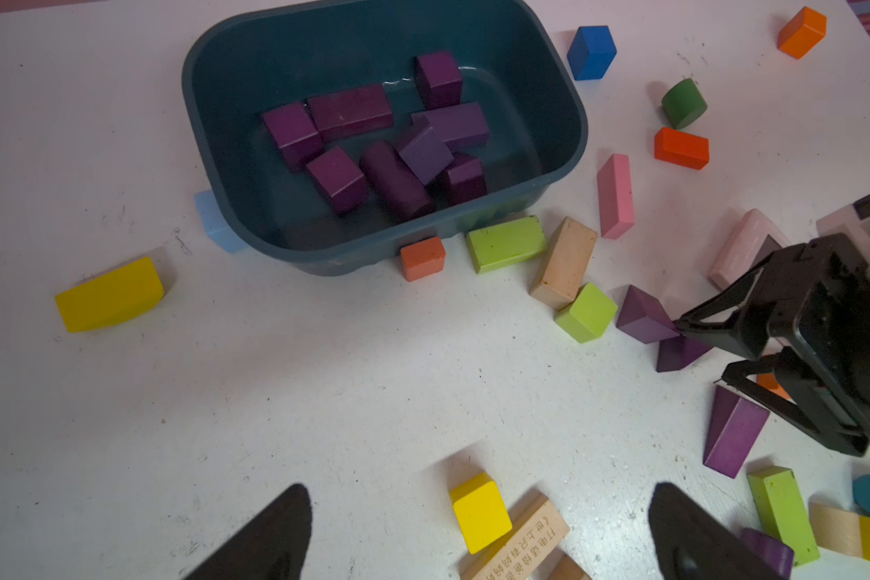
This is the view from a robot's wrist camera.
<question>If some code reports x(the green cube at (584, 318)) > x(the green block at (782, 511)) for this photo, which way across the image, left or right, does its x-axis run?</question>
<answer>left</answer>
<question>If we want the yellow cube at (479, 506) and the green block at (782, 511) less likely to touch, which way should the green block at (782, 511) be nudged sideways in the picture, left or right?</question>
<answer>right</answer>
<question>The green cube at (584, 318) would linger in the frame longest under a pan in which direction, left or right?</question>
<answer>right</answer>
